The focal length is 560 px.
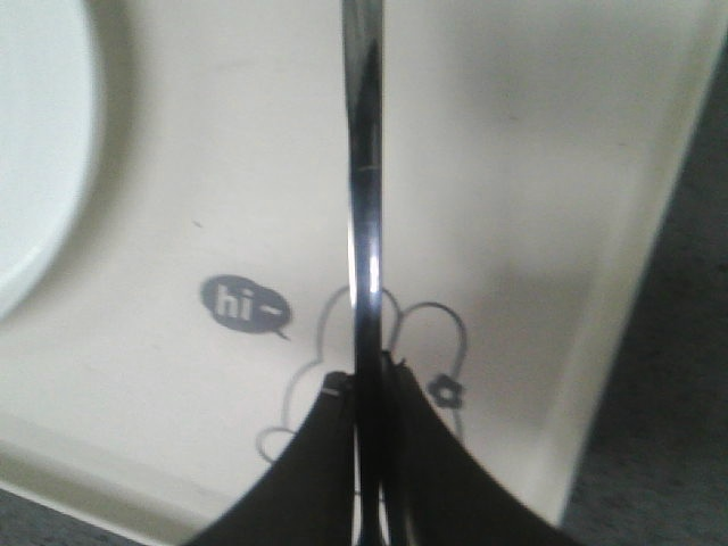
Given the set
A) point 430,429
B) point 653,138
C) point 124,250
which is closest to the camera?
point 430,429

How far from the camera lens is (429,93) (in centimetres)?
17.7

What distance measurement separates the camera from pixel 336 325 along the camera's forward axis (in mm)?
187

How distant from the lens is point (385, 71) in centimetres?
17.8

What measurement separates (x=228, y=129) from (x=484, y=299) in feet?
0.33

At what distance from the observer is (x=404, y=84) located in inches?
6.98

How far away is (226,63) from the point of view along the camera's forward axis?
18.2 cm

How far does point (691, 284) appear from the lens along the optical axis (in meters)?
0.18

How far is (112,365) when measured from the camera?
0.20 meters

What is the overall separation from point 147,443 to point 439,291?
11.5 cm

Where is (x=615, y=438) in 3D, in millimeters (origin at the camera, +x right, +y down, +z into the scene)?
(82, 58, 182)

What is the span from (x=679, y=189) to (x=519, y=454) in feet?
0.32

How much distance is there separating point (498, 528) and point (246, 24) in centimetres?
16.5

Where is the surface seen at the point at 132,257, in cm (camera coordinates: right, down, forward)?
(-7.7, -0.1, 19.1)

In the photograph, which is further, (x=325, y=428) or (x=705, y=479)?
(x=705, y=479)

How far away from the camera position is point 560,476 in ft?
0.60

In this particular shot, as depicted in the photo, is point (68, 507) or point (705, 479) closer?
point (705, 479)

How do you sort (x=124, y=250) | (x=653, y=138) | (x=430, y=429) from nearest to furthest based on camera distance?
(x=430, y=429), (x=653, y=138), (x=124, y=250)

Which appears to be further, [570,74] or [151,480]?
[151,480]

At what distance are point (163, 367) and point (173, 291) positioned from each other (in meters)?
0.03

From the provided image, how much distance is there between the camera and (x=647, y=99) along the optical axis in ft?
0.56

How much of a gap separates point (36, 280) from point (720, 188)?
0.712ft

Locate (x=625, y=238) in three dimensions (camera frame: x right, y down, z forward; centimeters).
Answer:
(8.0, -0.7, 17.1)
